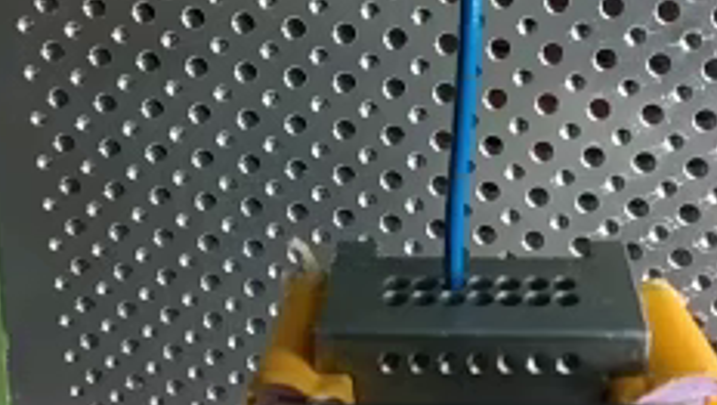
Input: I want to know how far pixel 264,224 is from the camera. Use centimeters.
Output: Measured from the camera, pixel 264,224 is 40.6 cm away.
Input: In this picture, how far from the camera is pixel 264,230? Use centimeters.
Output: The distance from the camera to pixel 264,230 is 40.7 cm.
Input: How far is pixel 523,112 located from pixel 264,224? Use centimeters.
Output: Going straight from pixel 523,112 to pixel 264,224 covers 12.4 cm.
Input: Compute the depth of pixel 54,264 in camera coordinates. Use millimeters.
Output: Pixel 54,264 appears at a camera distance of 442 mm.
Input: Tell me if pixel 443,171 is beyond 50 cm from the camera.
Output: no
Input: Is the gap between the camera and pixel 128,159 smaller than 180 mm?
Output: no
